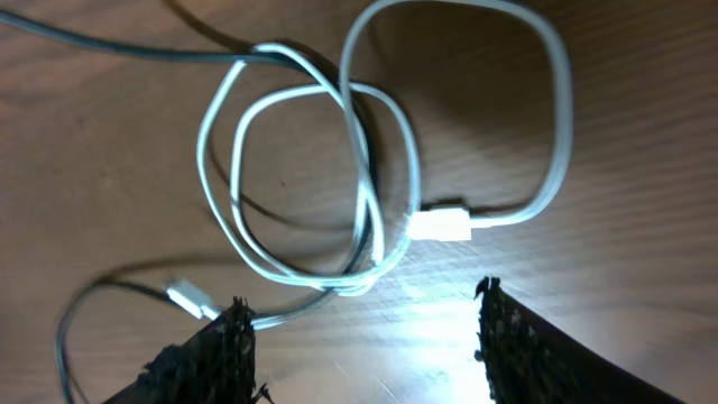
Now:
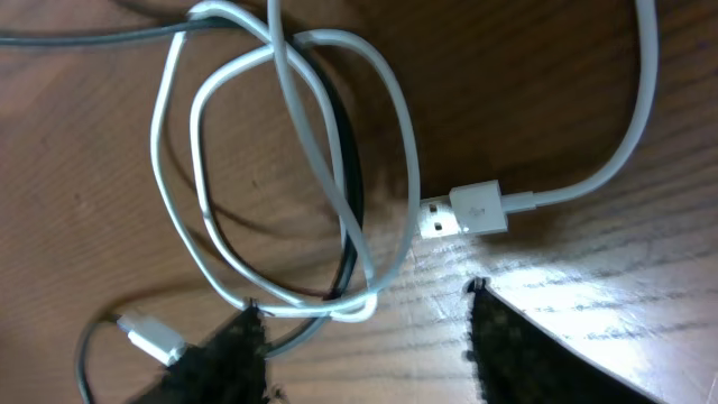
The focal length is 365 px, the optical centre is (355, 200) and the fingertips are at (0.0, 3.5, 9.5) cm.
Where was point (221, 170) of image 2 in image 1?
[254, 169]
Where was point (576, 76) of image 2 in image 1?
[520, 147]
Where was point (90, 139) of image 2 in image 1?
[131, 127]
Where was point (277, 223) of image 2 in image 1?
[295, 216]
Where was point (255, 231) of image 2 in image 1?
[274, 220]
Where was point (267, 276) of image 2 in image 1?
[279, 258]
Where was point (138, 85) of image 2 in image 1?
[192, 92]
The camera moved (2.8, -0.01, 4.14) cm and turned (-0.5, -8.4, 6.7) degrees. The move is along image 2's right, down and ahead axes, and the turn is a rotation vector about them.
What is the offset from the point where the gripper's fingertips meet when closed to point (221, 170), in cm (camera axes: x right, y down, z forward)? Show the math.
Same point in image 1: (254, 169)
Lens distortion: small
Corrected for the turn = (254, 169) rotated by (0.5, 8.4, -6.7) degrees = (307, 175)
Disparity in x = 307 - 221 = 86 px
Pixels from centre = 307 - 355 = -48 px
Depth = (focal length × move right - pixels from centre × move ahead) / disparity = (365 × 2.8 - (-48) × 4.14) / 86 = (1022 - (-198.72)) / 86 = 1220.72 / 86 = 14.2 cm
Right of the camera = (x - centre x) × depth / focal length = (221 - 355) × 14.2 / 365 = -5.2 cm
Down from the camera = (y - centre y) × depth / focal length = (170 - 200) × 14.2 / 365 = -1.2 cm
Offset = (right, down, depth) - fingertips = (-5.2, -1.2, 14.2) - (0.0, 3.5, 9.5) = (-5.2, -4.7, 4.7) cm
Between the fingers? no
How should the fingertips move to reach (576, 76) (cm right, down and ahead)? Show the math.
Same point in image 1: (520, 147)
Lens distortion: small
Corrected for the turn = (520, 147) rotated by (0.5, 8.4, -6.7) degrees = (581, 116)
Disparity in y = 116 - 76 = 40 px
Pixels from centre = 116 - 200 = -84 px
Depth = (focal length × move down - pixels from centre × move ahead) / disparity = (365 × (-0.01) - (-84) × 4.14) / 40 = (-3.65 - (-347.76)) / 40 = 344.11 / 40 = 8.6 cm
Right of the camera = (x - centre x) × depth / focal length = (576 - 355) × 8.6 / 365 = 5.2 cm
Down from the camera = (y - centre y) × depth / focal length = (76 - 200) × 8.6 / 365 = -2.9 cm
Offset = (right, down, depth) - fingertips = (5.2, -2.9, 8.6) - (0.0, 3.5, 9.5) = (5.2, -6.4, -0.9) cm
Between the fingers? no
